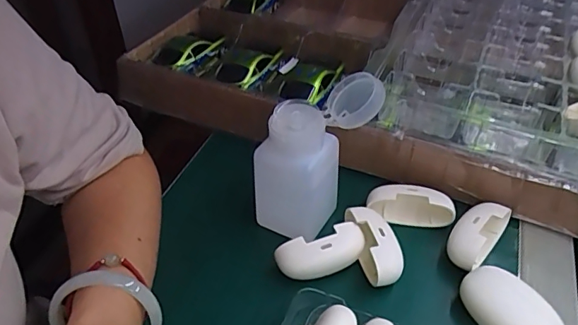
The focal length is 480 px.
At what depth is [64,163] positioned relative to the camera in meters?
0.31

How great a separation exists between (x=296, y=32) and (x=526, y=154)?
290 mm

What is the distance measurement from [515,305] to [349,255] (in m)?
0.12

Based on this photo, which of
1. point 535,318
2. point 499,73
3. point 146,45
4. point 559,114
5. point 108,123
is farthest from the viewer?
point 146,45

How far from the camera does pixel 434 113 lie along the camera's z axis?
38.5 cm

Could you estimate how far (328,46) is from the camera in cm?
55.5

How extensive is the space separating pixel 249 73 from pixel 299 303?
27.0cm

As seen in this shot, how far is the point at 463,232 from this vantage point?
1.178 feet

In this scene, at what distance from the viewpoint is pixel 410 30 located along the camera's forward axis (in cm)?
49.0

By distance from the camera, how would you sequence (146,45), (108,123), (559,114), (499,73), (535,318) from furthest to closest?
(146,45), (499,73), (559,114), (108,123), (535,318)

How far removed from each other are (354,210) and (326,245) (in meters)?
0.04

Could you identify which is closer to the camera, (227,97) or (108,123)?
(108,123)

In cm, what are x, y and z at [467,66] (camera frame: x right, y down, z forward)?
(17.2, -9.3, 45.7)

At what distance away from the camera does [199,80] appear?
469 mm

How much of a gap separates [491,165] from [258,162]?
0.18m

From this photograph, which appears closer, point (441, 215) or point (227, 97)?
point (441, 215)

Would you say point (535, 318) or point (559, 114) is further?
point (559, 114)

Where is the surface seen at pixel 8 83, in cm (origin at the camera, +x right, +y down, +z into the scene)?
(-14.6, -4.2, 24.9)

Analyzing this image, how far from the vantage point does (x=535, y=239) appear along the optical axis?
397mm

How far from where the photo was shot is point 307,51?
0.57 metres

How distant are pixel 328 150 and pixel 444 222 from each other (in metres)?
0.12

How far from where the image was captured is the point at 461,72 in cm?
46.0

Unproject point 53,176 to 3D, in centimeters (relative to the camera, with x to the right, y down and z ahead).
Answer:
(-15.1, 0.9, 30.5)
